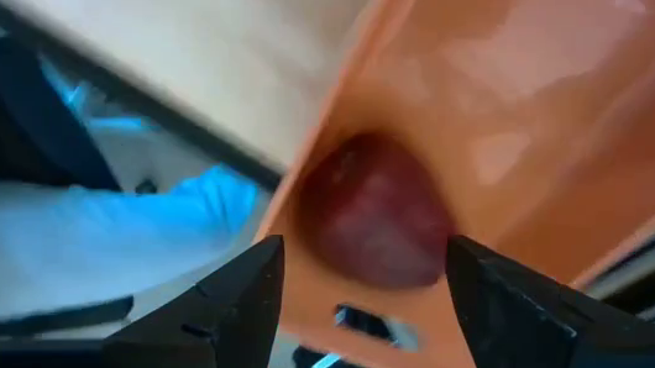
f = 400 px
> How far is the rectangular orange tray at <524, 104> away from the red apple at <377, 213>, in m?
Approximately 0.087 m
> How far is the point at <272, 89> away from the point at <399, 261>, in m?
Approximately 0.101 m
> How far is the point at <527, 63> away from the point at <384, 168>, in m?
Approximately 0.077 m
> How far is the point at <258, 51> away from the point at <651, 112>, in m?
Approximately 0.175 m
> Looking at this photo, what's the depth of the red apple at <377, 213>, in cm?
Approximately 16.5 cm
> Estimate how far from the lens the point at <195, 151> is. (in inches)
Approximately 8.8 in
